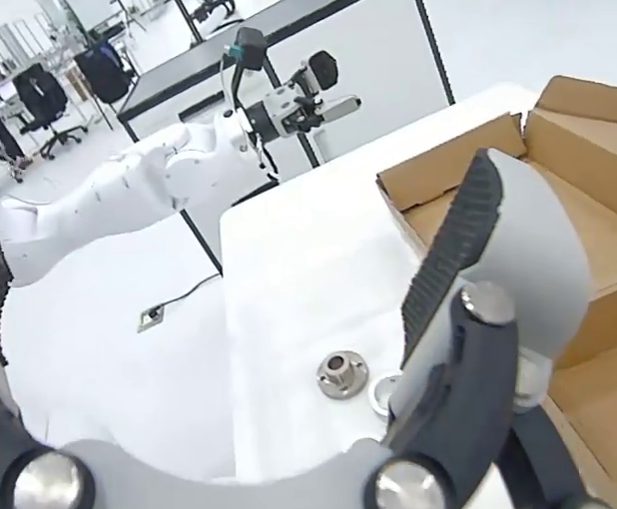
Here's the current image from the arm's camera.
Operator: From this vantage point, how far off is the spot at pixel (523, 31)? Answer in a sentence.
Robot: The camera depth at the spot at pixel (523, 31) is 2.54 m.
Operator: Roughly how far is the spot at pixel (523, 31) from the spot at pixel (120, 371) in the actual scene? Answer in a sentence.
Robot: The distance of the spot at pixel (523, 31) from the spot at pixel (120, 371) is about 2.56 m.
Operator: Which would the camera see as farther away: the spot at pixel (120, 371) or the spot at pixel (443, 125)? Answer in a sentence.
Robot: For the spot at pixel (120, 371) versus the spot at pixel (443, 125), the deeper object is the spot at pixel (120, 371).
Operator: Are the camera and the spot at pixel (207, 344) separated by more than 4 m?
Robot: no
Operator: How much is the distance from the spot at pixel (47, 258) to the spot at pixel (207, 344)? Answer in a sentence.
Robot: The direct distance between the spot at pixel (47, 258) and the spot at pixel (207, 344) works out to 1.10 m.
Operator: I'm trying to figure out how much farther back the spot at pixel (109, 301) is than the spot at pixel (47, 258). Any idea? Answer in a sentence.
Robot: Compared with the spot at pixel (47, 258), the spot at pixel (109, 301) is farther from the lens by 1.55 m.
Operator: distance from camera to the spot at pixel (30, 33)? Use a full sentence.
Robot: The distance from the camera to the spot at pixel (30, 33) comes out to 5.33 m.
